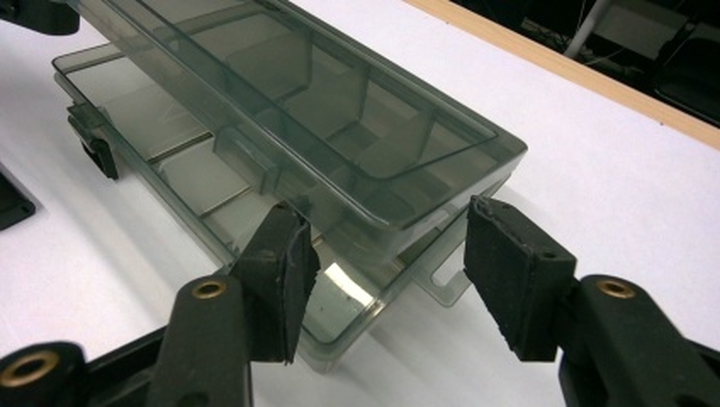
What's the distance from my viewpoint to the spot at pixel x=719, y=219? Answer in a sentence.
Looking through the camera, the spot at pixel x=719, y=219 is about 22.7 cm away.
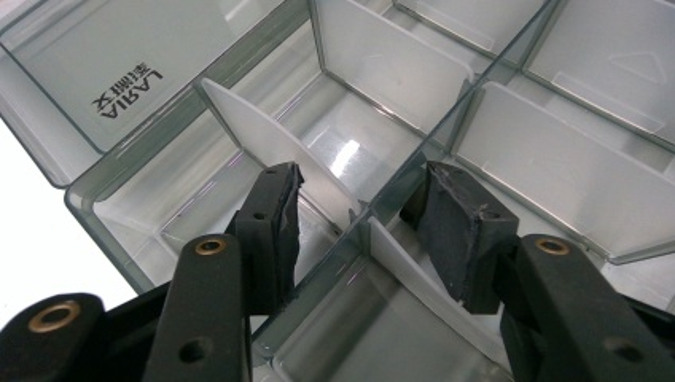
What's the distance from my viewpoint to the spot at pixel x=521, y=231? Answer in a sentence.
Looking through the camera, the spot at pixel x=521, y=231 is about 11.6 cm away.
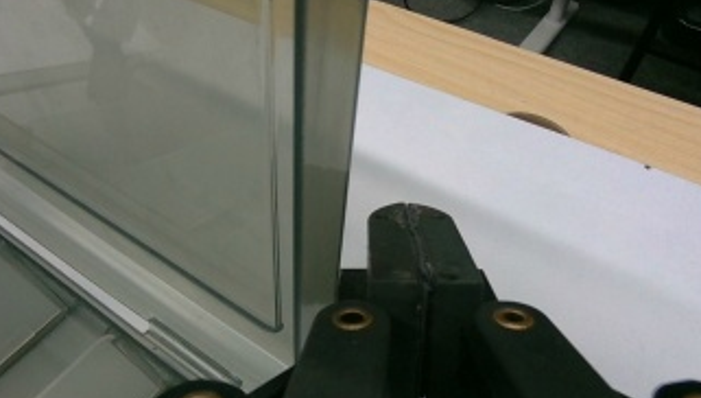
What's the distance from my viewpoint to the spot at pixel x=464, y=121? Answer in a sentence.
Looking through the camera, the spot at pixel x=464, y=121 is about 22.7 cm away.
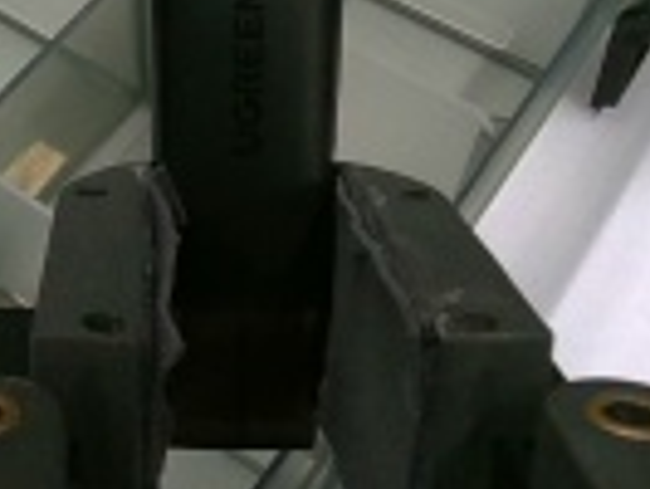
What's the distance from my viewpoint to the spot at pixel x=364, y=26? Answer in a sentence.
Looking through the camera, the spot at pixel x=364, y=26 is about 21.8 cm away.
